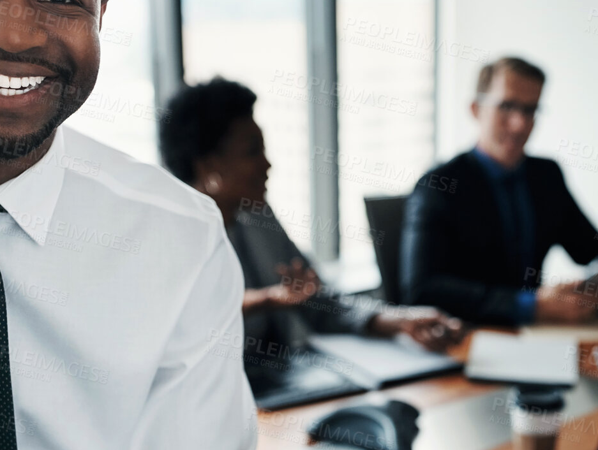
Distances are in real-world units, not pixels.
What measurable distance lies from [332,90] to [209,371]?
9.20 ft

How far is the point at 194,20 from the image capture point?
11.4ft

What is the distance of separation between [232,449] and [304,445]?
44 cm

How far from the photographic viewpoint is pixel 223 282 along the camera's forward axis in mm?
1282

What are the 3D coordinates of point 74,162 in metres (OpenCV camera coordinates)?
(-0.31, -0.09, 1.23)

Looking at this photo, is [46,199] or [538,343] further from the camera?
[538,343]

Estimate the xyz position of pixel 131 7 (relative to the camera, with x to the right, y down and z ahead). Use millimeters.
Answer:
(-606, -783, 3276)

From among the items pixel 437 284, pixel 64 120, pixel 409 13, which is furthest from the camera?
pixel 409 13

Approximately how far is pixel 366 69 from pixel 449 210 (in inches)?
53.9

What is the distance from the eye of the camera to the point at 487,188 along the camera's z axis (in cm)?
295

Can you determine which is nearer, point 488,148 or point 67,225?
point 67,225

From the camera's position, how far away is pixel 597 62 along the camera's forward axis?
3794mm

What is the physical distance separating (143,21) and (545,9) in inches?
68.4

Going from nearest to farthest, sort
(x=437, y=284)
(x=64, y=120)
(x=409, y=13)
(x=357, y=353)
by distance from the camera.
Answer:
(x=64, y=120), (x=357, y=353), (x=437, y=284), (x=409, y=13)

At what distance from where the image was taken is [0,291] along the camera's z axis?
1071 millimetres

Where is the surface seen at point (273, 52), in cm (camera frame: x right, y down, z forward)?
(-11, -72, 378)

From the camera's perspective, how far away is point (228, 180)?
2.36m

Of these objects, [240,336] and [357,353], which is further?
[357,353]

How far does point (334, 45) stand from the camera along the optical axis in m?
3.86

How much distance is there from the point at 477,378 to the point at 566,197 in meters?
1.36

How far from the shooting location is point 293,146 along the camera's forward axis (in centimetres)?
393

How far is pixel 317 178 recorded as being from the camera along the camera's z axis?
13.0 ft

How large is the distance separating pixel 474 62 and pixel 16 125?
11.1 feet
